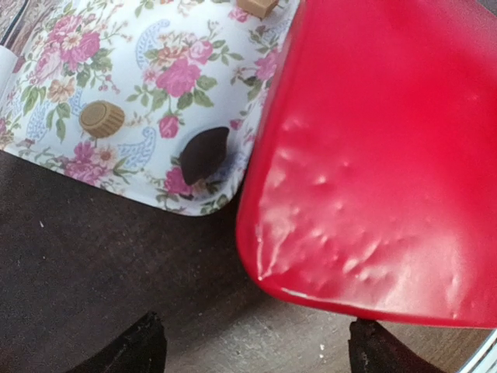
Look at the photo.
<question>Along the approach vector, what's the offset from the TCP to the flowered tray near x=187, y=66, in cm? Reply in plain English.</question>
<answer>To be level with the flowered tray near x=187, y=66, the gripper must still advance 9.3 cm.</answer>
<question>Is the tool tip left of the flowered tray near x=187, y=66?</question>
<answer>No</answer>
